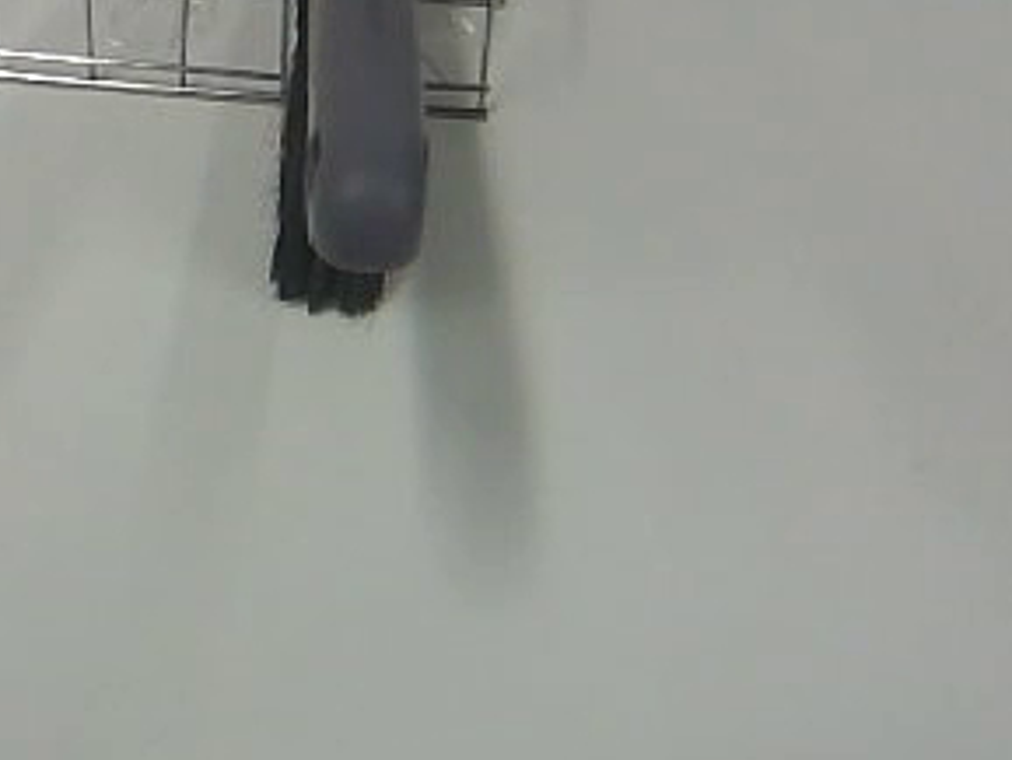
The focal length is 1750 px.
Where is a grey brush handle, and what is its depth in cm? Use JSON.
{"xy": [365, 68], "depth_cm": 41.2}
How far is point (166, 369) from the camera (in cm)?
53.6
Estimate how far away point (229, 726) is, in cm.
44.1
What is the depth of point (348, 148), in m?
0.39
